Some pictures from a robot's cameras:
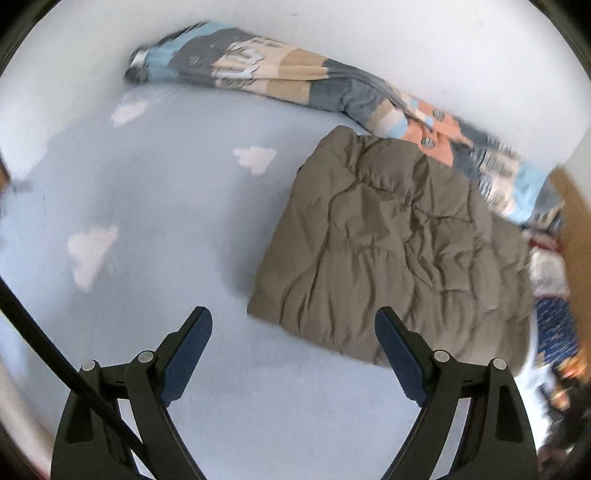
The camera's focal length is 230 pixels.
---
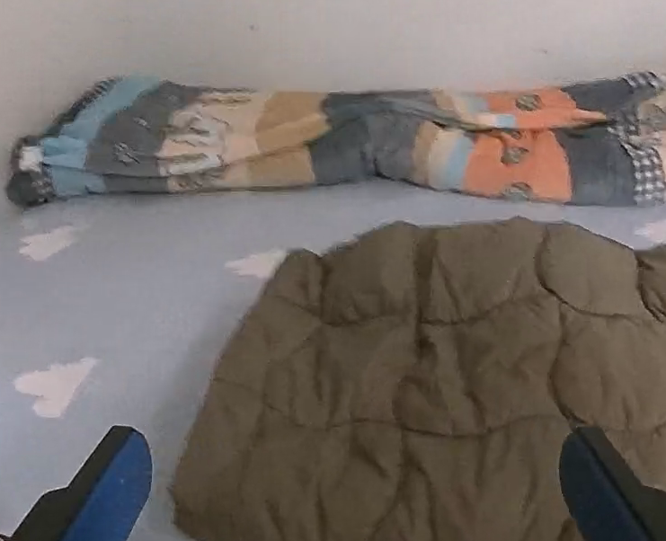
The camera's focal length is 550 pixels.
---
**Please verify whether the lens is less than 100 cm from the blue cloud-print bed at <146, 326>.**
Yep.

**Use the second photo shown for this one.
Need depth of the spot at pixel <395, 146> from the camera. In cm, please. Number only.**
90.0

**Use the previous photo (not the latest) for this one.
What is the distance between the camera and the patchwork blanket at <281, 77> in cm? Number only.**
46.7

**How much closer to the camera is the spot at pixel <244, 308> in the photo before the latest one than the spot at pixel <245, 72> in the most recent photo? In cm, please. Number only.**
113.2

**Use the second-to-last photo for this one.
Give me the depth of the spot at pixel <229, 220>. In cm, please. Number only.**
28.2

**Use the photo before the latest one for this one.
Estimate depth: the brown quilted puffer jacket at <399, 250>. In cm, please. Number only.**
20.3

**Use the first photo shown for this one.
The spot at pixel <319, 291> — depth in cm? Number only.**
17.5

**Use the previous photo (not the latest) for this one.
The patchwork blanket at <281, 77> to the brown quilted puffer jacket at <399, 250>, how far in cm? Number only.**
52.6

